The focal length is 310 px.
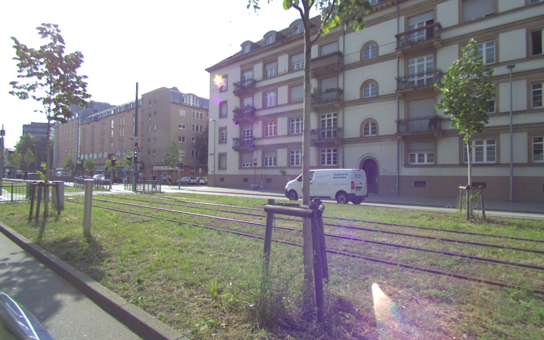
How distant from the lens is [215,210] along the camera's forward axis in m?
13.9

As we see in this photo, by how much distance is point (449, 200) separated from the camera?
21.1 meters

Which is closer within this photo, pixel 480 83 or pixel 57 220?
pixel 57 220

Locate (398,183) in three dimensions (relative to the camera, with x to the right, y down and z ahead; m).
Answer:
(9.67, 1.01, 23.71)

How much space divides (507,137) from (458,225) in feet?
46.2

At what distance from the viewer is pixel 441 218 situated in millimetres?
11074

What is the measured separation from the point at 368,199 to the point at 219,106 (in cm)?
2754

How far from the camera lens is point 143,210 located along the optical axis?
1310cm

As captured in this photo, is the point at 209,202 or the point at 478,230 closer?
the point at 478,230

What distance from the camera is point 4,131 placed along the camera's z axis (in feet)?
65.6

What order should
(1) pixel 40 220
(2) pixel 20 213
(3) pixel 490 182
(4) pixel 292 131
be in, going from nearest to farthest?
(1) pixel 40 220, (2) pixel 20 213, (3) pixel 490 182, (4) pixel 292 131

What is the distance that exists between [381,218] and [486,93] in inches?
220

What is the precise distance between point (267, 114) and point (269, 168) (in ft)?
18.7

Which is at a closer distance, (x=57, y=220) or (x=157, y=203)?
(x=57, y=220)

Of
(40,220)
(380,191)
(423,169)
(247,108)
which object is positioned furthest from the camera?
(247,108)

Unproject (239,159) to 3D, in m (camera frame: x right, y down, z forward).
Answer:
(-3.85, -1.18, 35.97)

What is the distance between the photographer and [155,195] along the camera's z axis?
80.4 ft

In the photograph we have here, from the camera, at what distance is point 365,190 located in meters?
15.4

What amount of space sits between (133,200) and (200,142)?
43.7 m

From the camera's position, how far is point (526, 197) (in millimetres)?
18729

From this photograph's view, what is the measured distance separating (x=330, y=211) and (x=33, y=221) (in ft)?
34.3

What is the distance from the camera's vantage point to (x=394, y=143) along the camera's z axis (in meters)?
24.1

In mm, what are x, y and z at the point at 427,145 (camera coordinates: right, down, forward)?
(11392, -1741, 22588)
